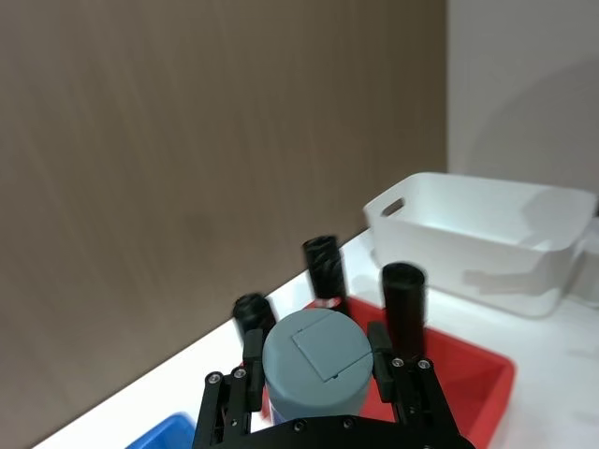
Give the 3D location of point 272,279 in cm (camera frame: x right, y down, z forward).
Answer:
(-5.0, 10.6, 65.3)

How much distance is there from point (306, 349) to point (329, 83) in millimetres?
549

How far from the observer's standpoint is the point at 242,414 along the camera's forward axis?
0.489ft

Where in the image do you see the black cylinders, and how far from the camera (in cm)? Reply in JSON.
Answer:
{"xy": [325, 267], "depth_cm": 43.3}

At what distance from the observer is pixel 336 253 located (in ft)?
1.455

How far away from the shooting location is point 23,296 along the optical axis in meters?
0.412

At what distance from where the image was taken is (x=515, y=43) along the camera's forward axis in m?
0.730

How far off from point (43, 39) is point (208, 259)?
1.085 ft

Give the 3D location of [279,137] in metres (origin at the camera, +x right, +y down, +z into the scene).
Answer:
(-0.035, -0.132, 0.591)

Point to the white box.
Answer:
[487, 235]

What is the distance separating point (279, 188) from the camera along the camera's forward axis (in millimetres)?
616

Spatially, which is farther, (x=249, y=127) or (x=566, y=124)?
(x=566, y=124)

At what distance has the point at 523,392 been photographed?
0.404 meters

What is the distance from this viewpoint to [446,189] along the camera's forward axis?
0.691 m

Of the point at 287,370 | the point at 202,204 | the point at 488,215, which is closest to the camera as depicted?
the point at 287,370

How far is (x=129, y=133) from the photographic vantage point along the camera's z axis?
447mm

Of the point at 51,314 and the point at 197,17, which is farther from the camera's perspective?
the point at 197,17

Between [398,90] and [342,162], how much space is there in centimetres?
20.7

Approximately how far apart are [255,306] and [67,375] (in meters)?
0.287
